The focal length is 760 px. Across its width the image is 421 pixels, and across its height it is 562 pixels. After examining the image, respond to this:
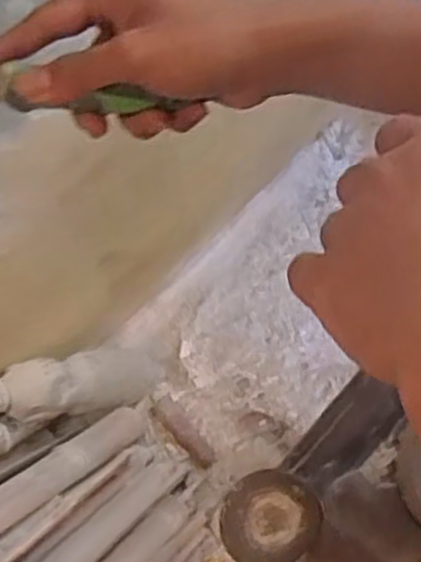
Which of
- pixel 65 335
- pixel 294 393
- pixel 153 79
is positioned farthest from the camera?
pixel 294 393

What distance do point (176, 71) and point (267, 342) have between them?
0.608 m

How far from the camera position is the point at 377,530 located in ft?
1.910

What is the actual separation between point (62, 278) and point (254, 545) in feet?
1.242

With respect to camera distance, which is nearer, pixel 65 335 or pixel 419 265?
pixel 419 265

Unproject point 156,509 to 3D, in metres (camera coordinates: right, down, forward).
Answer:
(-0.059, 0.252, 0.826)

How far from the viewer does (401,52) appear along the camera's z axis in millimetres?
377

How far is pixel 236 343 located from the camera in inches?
37.79

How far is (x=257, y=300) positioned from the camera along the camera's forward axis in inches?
38.40

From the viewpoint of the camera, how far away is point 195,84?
15.39 inches

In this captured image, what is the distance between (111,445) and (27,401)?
111mm

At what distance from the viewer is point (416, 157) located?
215 mm

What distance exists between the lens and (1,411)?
2.538 feet

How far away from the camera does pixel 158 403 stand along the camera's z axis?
949 millimetres

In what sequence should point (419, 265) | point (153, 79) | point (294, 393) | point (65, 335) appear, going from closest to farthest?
point (419, 265) < point (153, 79) < point (65, 335) < point (294, 393)

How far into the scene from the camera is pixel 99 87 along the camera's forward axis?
1.293ft

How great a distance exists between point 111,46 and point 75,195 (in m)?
0.279

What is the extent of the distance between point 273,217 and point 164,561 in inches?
17.80

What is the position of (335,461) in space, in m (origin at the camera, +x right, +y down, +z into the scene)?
(0.098, 0.143, 0.582)

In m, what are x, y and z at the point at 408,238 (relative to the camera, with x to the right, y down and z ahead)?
(0.050, -0.011, 0.190)

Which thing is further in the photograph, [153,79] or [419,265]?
[153,79]

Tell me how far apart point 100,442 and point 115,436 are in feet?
0.082
